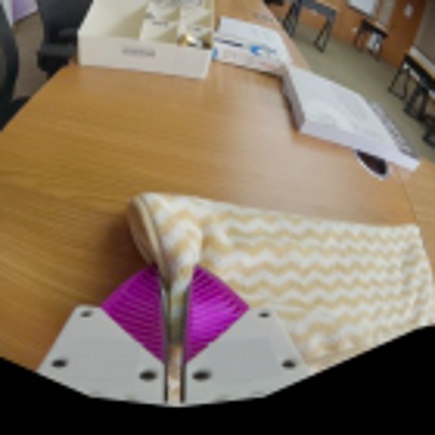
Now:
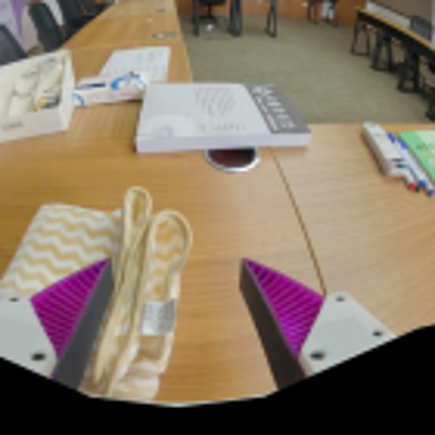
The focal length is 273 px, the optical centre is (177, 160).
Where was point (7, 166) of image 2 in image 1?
[131, 98]
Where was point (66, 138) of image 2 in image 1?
[208, 89]
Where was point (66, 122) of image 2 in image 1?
[206, 71]
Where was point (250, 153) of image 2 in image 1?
[382, 164]
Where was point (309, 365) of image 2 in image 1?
on the gripper
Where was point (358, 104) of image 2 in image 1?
hidden
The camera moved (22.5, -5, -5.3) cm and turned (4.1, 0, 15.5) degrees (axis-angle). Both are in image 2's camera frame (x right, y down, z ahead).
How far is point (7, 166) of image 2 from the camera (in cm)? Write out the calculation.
Match in image 1: (131, 98)
Lens distortion: too large to triangulate
Depth: about 42.0 cm
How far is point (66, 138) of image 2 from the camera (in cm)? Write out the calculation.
Match in image 1: (208, 89)
Lens distortion: too large to triangulate
Depth: about 47.2 cm
